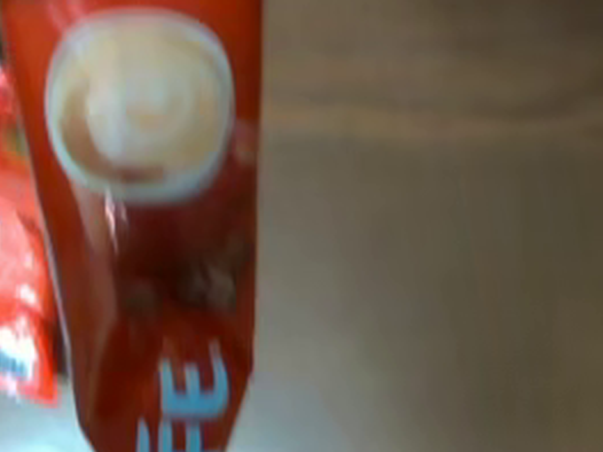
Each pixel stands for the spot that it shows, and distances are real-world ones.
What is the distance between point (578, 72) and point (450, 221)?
0.297ft

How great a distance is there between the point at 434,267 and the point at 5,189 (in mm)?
210

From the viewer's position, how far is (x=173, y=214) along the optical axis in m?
0.068

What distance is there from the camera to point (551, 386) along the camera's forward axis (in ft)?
1.277

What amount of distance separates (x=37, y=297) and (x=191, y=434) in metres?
0.292

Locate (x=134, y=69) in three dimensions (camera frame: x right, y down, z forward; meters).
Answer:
(-0.015, -0.014, 0.065)

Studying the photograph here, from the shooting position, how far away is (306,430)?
38.1cm

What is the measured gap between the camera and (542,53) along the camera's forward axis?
38.4 cm

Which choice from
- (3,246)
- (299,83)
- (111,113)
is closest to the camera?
(111,113)

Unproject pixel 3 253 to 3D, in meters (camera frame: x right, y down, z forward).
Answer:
(-0.139, 0.012, 0.330)

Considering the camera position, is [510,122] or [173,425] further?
[510,122]

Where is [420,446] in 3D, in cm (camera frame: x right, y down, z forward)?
(5.8, 11.1, 38.5)

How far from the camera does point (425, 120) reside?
381 millimetres

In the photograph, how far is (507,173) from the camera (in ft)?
1.262

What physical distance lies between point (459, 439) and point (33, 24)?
0.360 meters

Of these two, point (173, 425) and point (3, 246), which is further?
point (3, 246)

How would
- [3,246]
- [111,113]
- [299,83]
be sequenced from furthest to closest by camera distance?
1. [299,83]
2. [3,246]
3. [111,113]

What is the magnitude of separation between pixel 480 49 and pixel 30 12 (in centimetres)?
34.0

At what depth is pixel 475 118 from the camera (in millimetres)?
382

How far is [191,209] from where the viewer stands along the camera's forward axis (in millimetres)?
69

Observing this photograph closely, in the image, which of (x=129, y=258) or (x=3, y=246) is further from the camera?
(x=3, y=246)

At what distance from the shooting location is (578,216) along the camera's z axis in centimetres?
38.8

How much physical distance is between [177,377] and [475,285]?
0.331m
